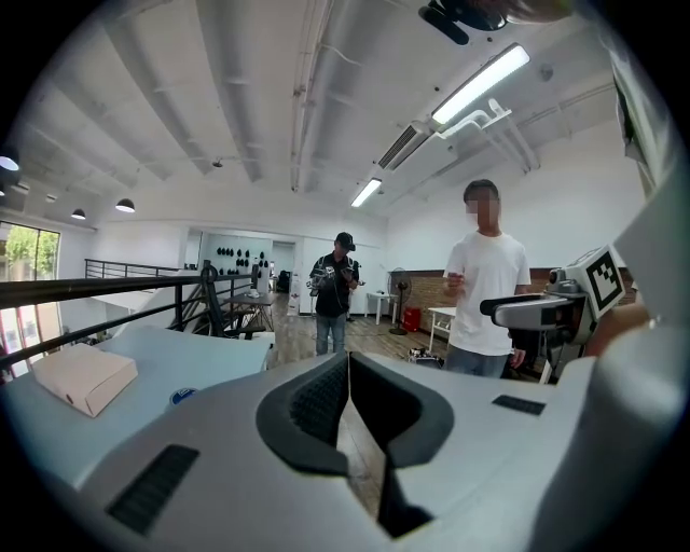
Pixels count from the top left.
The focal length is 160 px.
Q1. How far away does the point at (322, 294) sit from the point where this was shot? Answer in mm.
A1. About 1684 millimetres

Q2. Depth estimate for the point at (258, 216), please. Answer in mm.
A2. About 3862 millimetres

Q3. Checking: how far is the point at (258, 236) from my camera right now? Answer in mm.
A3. About 5196 millimetres

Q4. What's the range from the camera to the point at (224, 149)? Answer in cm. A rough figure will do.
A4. About 244 centimetres

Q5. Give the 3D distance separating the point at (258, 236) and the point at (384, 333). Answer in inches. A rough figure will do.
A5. About 198 inches

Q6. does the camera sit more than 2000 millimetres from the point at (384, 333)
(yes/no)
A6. Yes

